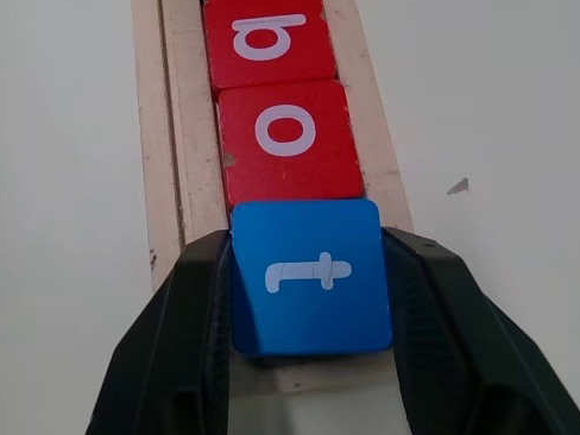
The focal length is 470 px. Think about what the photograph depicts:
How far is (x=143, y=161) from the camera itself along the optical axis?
110 mm

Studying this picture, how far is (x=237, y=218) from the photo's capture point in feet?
0.302

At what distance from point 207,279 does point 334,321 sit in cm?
2.6

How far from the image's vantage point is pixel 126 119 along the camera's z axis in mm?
120

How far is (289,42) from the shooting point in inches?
4.34

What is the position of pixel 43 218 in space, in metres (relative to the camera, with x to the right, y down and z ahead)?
(-0.061, 0.000, 0.112)

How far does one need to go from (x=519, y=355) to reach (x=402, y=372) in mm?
25

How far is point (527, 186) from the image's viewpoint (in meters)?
0.122

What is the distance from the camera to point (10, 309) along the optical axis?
0.346ft

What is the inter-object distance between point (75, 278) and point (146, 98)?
47mm

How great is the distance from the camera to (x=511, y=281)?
11.5 centimetres

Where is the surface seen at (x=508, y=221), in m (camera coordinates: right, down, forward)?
(0.054, 0.001, 0.119)

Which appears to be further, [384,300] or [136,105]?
[136,105]

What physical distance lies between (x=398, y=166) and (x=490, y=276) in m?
0.034

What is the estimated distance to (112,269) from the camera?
11.0 centimetres

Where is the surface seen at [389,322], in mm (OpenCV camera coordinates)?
(18, 19, 87)

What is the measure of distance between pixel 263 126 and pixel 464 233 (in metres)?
0.056

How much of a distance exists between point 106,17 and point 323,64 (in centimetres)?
6.9

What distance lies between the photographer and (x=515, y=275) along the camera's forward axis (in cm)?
11.6
